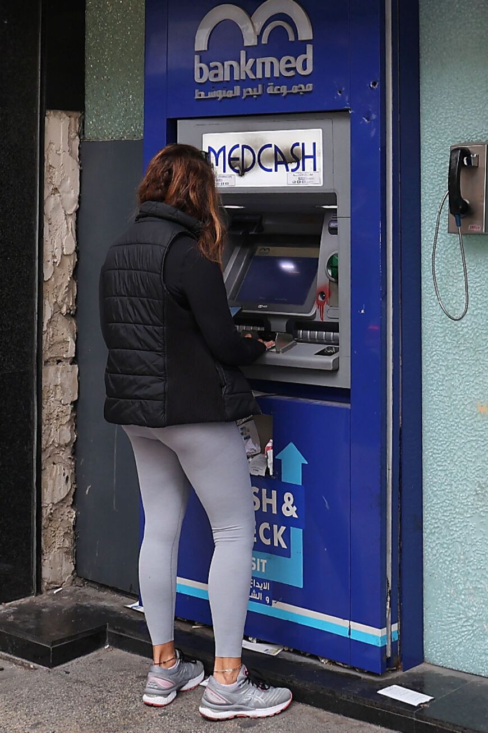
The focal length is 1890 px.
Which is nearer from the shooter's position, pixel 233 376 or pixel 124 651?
pixel 233 376

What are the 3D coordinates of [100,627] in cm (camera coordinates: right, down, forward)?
(-52, 95, 686)

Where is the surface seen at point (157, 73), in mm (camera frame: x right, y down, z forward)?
(-300, -1020, 6577)

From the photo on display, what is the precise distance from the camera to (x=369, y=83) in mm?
5664

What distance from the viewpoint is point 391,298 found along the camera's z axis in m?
5.78

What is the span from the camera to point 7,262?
724cm

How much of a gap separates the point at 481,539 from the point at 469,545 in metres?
0.07

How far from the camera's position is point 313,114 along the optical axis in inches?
234

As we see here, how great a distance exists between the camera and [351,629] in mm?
5995

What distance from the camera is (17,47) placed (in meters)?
7.21

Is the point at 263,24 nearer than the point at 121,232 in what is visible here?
Yes

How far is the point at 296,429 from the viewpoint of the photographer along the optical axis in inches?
243

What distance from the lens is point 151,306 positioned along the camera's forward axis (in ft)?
17.8

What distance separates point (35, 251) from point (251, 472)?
155cm

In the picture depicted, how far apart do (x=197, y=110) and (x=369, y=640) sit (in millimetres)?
1882

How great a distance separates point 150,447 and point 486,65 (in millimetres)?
1521

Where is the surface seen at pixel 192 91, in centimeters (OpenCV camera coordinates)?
(-18, -94, 642)

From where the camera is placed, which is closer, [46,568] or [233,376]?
[233,376]

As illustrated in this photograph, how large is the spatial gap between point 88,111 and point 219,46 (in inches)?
55.3

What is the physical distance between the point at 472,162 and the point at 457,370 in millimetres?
665

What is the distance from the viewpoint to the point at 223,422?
18.3ft
